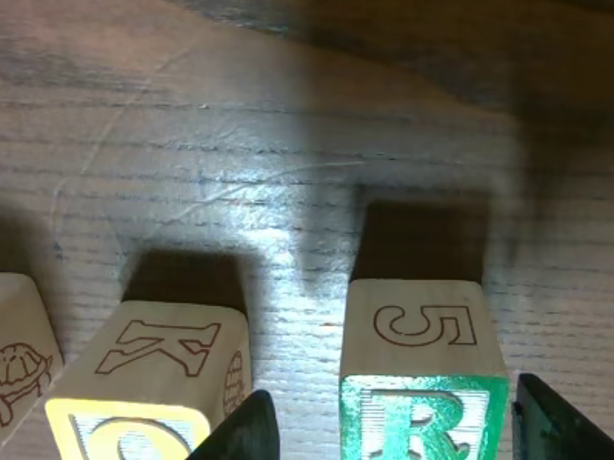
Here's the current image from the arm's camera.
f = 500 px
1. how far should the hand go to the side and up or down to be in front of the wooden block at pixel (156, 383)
Roughly 4.3 cm to the left and 0.7 cm up.
